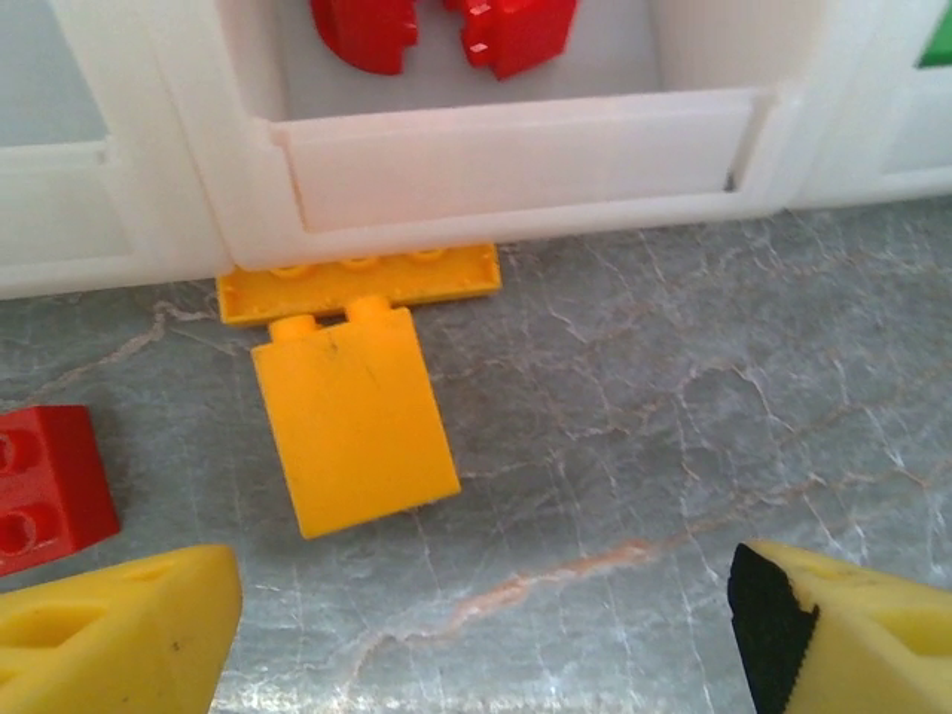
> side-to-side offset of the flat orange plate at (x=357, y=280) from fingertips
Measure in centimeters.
2.8 left
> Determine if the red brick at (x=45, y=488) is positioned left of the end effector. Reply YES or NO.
YES
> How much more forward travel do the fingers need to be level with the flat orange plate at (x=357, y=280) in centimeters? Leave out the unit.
6.0
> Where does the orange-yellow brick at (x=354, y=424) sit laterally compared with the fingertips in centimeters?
2.4 left
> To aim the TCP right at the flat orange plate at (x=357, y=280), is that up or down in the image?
up
